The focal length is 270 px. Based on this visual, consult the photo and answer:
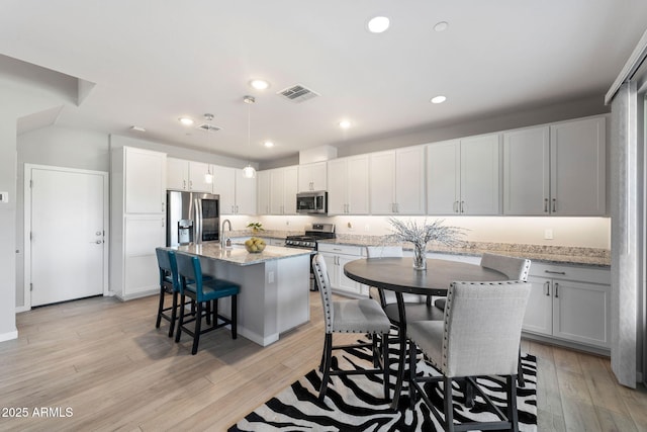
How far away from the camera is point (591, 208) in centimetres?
289

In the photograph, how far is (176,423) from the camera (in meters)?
1.80

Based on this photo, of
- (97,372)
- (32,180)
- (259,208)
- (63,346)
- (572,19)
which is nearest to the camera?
(572,19)

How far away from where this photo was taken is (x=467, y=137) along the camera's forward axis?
3752 mm

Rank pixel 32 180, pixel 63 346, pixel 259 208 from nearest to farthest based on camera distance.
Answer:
pixel 63 346 < pixel 32 180 < pixel 259 208

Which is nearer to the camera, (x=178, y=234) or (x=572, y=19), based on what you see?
(x=572, y=19)

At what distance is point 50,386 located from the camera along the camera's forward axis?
7.09 ft

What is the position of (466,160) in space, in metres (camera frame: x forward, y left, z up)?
(3.68, -1.93, 0.75)

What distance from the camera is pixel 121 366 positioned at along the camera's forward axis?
2.45 meters

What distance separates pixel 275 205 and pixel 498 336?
506cm

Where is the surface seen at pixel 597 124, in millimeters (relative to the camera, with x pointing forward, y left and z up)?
(2844, -2872, 952)

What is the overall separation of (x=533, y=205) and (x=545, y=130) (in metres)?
0.88

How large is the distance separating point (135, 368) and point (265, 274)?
136 cm

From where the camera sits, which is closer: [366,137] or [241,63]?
[241,63]

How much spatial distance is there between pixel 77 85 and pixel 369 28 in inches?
149

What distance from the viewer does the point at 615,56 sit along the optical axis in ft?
7.44

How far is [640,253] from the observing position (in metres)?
2.19

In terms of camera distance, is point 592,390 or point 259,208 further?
point 259,208

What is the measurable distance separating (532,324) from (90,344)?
4.72m

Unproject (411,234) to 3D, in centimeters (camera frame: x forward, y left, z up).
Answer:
(239, -78, -16)

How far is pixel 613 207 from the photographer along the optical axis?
2340 mm

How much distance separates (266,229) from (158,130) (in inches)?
127

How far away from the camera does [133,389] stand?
7.04ft
